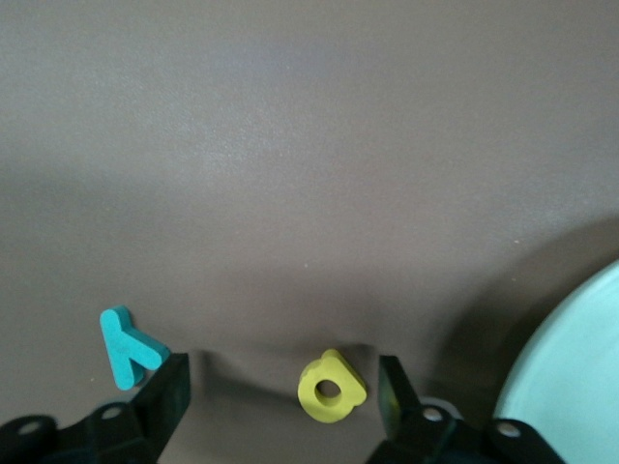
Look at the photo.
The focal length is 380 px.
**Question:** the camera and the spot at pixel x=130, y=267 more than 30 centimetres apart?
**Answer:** nope

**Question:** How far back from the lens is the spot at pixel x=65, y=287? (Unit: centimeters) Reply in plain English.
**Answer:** The camera is 16 centimetres from the spot at pixel x=65, y=287.

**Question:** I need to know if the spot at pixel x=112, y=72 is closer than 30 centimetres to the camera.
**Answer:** yep

